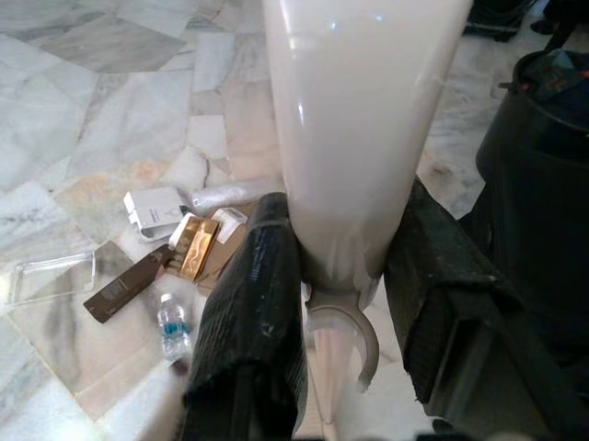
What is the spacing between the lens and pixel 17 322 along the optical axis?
74.3cm

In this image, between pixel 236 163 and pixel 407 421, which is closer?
pixel 407 421

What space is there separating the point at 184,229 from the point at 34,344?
0.355 m

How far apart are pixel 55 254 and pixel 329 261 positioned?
93.4cm

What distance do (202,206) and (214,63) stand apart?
0.619m

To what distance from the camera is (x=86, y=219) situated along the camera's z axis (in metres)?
0.885

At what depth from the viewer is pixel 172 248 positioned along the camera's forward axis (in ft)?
2.673

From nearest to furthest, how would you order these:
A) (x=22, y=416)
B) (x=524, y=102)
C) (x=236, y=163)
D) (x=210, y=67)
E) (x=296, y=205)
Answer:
(x=296, y=205) → (x=22, y=416) → (x=524, y=102) → (x=236, y=163) → (x=210, y=67)

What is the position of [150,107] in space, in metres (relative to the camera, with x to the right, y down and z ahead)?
(-0.432, -0.325, 1.113)

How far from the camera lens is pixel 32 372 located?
693 mm

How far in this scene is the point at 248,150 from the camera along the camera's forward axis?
1.023 metres

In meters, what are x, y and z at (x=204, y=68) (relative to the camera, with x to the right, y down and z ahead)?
(-0.298, -0.489, 1.229)

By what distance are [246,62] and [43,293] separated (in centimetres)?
90.2

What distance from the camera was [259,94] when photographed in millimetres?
1162

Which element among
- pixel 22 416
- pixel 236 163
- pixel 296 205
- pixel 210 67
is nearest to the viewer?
pixel 296 205

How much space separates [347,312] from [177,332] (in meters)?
0.691

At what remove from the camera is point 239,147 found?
102.9 cm

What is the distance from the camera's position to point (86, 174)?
0.964 metres

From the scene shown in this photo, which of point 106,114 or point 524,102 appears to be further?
point 106,114

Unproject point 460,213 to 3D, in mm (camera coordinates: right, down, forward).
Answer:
(411, -7, 927)

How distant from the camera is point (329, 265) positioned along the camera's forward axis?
7.4 cm

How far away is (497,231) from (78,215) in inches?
35.64

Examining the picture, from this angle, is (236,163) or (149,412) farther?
(236,163)
